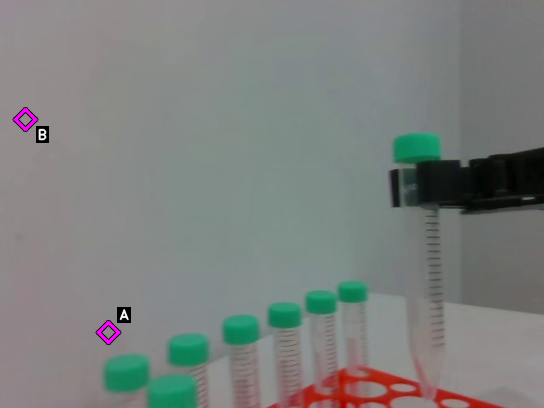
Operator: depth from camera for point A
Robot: About 45.9 centimetres
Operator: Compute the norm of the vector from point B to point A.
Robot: About 19.3 centimetres
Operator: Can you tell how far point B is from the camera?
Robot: About 40.6 centimetres
